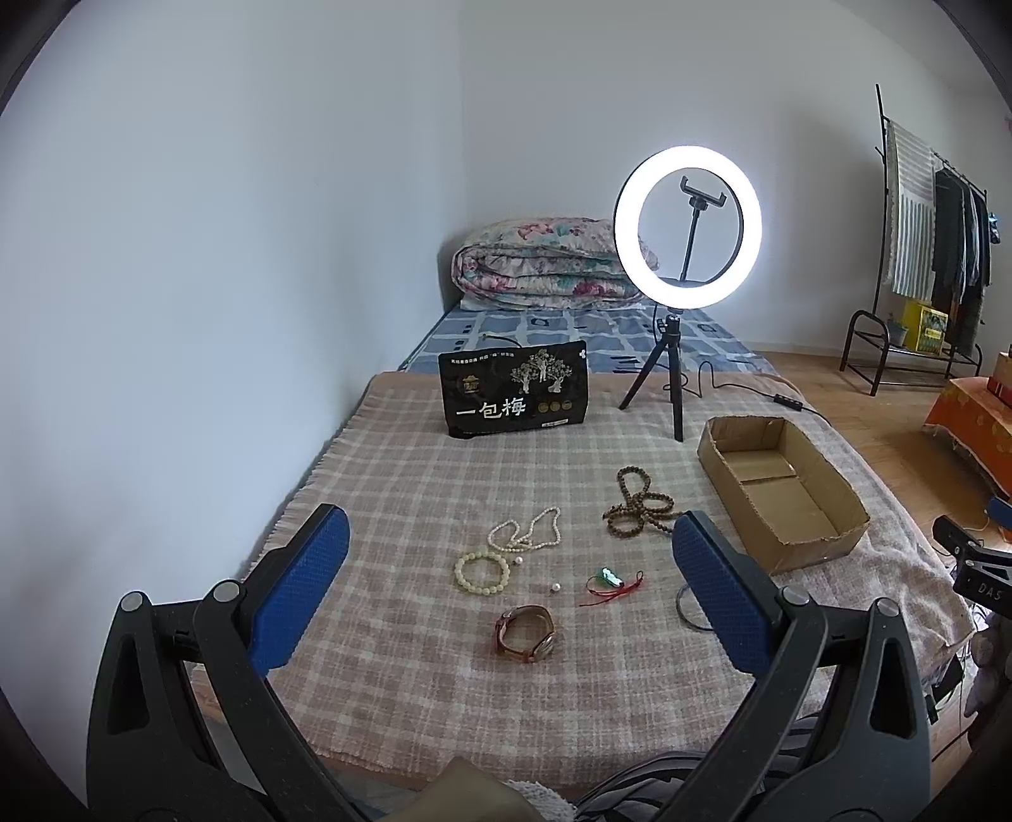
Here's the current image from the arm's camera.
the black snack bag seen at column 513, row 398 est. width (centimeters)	14.1
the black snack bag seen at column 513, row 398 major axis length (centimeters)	23.8
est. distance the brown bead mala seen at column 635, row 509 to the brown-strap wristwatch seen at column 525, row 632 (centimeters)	21.0
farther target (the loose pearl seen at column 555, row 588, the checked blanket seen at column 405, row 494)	checked blanket
